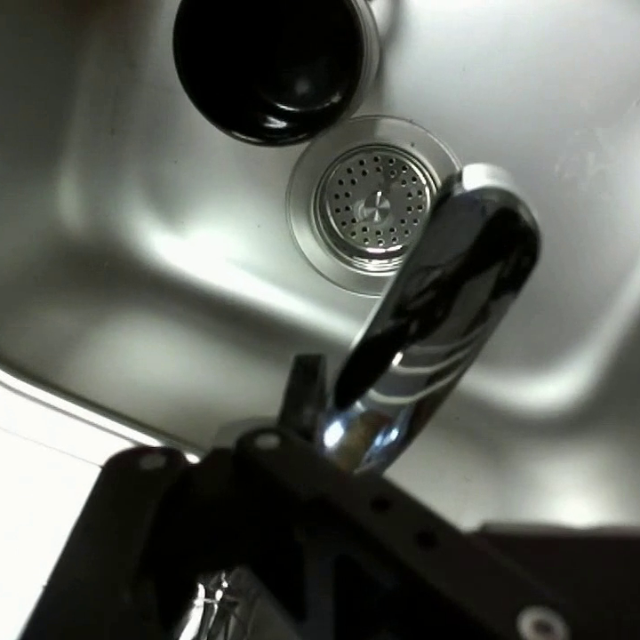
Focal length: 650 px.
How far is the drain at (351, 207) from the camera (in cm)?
42.2
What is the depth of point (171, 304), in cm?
43.8
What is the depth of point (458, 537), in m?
0.09
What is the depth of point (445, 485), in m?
0.43
